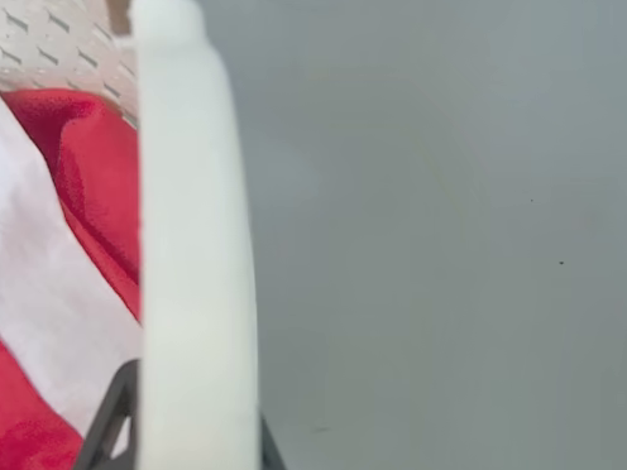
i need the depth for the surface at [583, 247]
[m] 0.421
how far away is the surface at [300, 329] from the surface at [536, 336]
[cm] 14.1
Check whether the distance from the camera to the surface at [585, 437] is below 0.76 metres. Yes.
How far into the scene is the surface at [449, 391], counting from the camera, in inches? 16.2
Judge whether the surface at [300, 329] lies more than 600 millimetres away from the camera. No.
